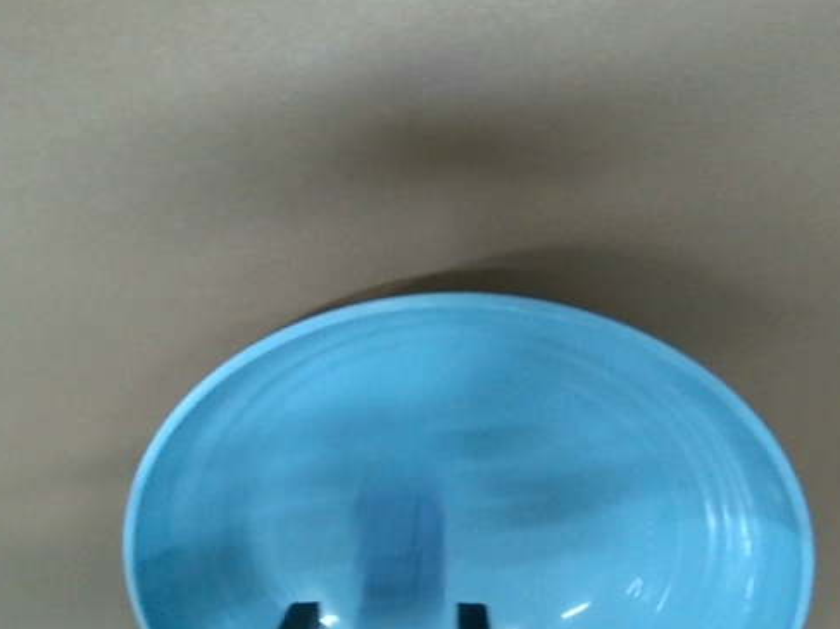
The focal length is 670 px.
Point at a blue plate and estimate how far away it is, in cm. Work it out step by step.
Position in the image: (401, 459)
Edge pixels: (133, 598), (792, 473)
Size in pixels = √((792 - 133)² + (598 - 473)²) = 671 px
Actual size ≈ 18.8 cm
Distance = focal length · actual size / size in pixels = 670 · 18.8 / 671 = 18.8 cm
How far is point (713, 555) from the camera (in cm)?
19.9
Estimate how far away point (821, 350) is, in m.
0.180
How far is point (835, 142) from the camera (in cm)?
15.6
